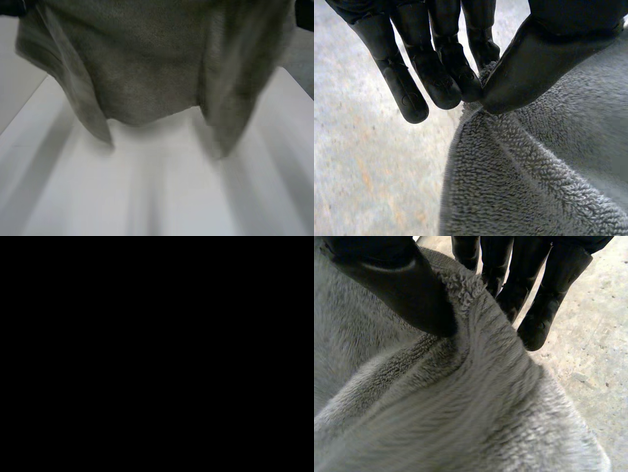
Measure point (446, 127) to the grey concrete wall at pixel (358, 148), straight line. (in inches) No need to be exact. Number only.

12

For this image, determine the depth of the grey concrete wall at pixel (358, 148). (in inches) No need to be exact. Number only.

25

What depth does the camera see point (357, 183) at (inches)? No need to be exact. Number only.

23

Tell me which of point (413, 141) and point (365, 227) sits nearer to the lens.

point (365, 227)

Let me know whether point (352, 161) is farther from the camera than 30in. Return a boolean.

False

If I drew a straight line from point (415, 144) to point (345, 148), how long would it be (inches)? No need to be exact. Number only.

9

